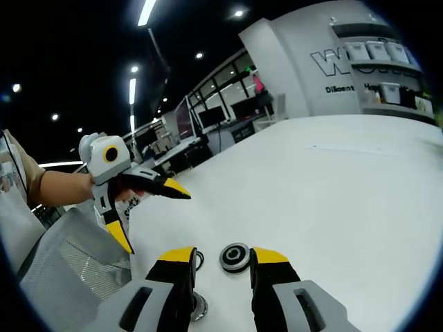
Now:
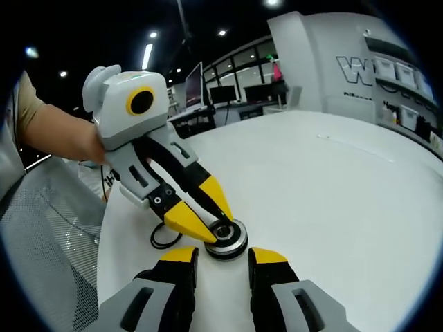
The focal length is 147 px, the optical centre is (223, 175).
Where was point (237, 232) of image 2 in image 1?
[242, 252]
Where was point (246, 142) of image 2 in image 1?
[241, 168]
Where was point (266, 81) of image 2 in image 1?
[250, 94]
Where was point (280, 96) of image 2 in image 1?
[267, 107]
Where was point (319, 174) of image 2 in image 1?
[307, 189]
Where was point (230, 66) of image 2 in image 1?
[213, 87]
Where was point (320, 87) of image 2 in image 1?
[302, 88]
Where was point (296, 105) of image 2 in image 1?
[283, 113]
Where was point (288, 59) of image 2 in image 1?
[265, 67]
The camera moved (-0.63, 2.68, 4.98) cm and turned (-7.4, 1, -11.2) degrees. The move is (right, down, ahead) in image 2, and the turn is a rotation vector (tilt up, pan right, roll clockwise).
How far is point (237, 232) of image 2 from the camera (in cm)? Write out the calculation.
Same point in image 1: (242, 252)
Lens distortion: too large to triangulate
Depth by eye ≈ 12.5 cm
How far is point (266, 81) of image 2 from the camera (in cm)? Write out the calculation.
Same point in image 1: (250, 94)
Lens distortion: too large to triangulate
Depth by eye ≈ 298.1 cm
